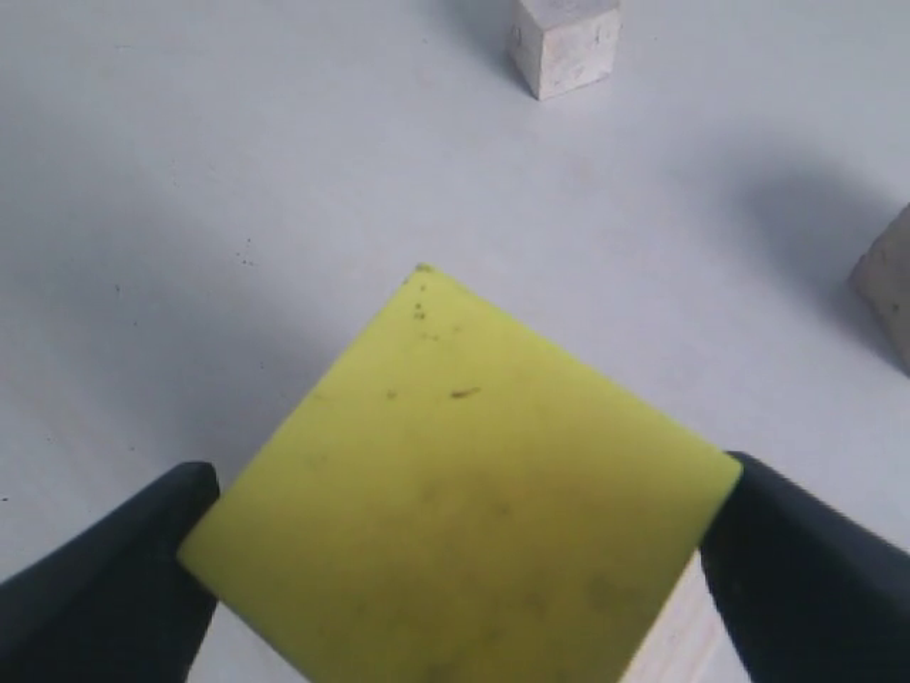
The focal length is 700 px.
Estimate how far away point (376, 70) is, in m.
0.357
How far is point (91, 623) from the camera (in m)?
0.081
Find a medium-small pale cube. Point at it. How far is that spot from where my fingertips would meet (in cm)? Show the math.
Where the fingertips would meet: pixel (461, 510), depth ≈ 12.0 cm
Medium-small pale cube: pixel (563, 41), depth ≈ 31.5 cm
Forward = object depth − fingertip depth = 31.5 − 12.0 = 19.5 cm
Right of the fingertips ≈ 4.8 cm
Down from the fingertips ≈ -15.5 cm
Straight-line distance = √(forward² + right² + down²) = √(19.5² + 4.8² + (-15.5)²) = 25.4 cm
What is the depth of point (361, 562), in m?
0.100
